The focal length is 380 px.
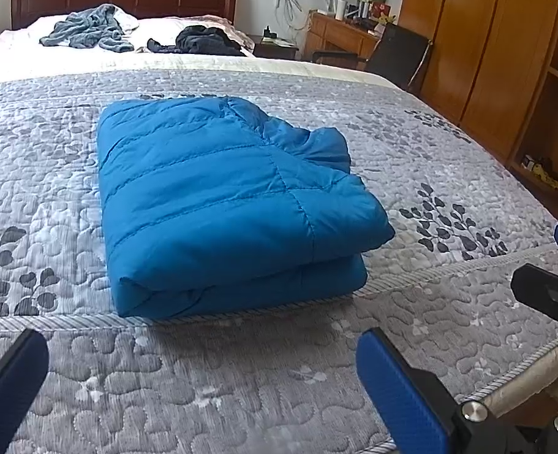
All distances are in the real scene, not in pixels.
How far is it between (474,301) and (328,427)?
25.9 cm

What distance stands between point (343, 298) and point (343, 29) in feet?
9.352

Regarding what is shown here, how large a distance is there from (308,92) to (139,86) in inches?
14.38

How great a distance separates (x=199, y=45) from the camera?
3.349ft

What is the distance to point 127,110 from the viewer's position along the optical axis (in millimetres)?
416

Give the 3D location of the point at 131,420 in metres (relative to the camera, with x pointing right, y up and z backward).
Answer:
(-0.096, -0.134, -0.219)

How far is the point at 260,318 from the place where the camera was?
319 mm

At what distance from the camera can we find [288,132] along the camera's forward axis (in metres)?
0.388

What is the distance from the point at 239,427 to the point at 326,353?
10.1 centimetres

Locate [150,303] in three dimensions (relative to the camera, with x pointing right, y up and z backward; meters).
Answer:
(-0.094, -0.058, -0.264)

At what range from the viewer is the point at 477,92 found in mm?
1675

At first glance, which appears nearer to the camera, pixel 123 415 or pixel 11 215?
pixel 123 415

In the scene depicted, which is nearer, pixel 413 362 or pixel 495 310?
pixel 413 362

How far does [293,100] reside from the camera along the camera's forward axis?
750 mm

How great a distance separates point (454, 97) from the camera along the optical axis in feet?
6.001

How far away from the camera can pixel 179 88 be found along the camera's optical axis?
2.248ft

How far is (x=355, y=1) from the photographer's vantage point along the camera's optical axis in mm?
3009

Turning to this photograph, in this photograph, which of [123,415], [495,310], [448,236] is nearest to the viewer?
[123,415]

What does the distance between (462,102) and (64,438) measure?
6.950ft

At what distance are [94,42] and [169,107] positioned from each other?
2.133m

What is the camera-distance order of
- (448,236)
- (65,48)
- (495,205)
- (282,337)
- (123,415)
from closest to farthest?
(123,415)
(282,337)
(448,236)
(495,205)
(65,48)

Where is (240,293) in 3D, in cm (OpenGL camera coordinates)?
(-3.0, -5.3, -29.9)

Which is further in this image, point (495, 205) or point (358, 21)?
point (358, 21)
